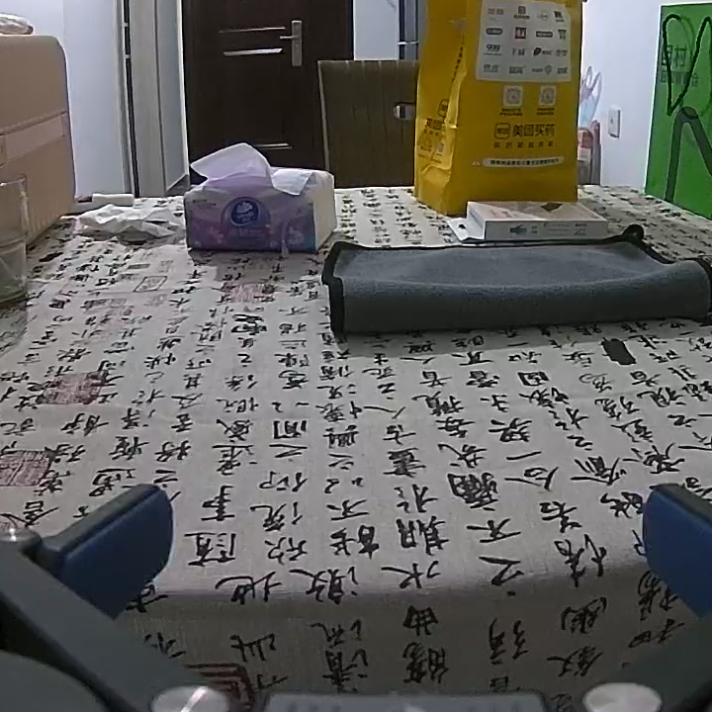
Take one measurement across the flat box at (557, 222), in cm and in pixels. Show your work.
True size ≈ 15.1 cm
Endpoints: (463, 221), (609, 223)
Size in pixels = √((609 - 463)² + (223 - 221)²) = 146 px
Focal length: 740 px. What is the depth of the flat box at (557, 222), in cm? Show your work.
Depth = focal length · true size / size in pixels = 740 · 15.1 / 146 = 76.5 cm
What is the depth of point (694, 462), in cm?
34.5
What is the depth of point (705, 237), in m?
0.762
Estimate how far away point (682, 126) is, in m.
0.890
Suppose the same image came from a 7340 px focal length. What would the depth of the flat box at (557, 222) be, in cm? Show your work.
Depth = focal length · true size / size in pixels = 7340 · 15.1 / 146 = 759.1 cm
